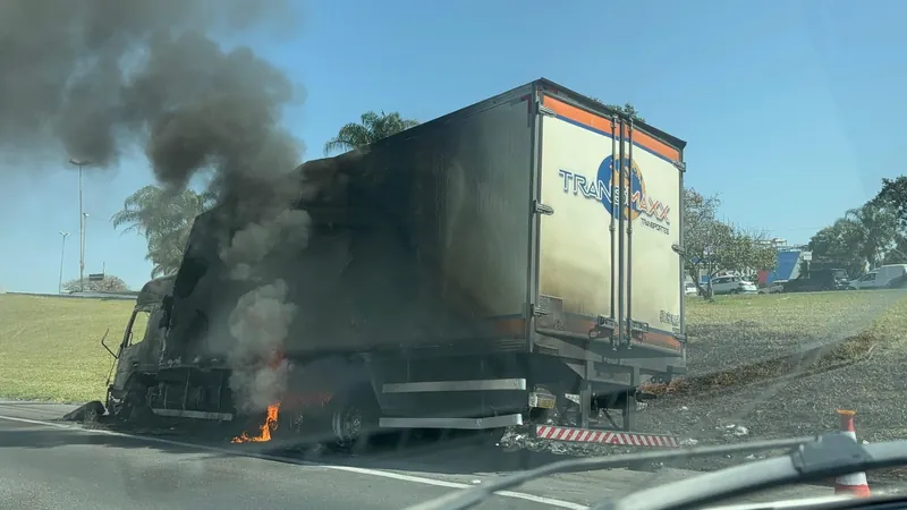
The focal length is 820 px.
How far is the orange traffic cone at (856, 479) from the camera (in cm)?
230.3
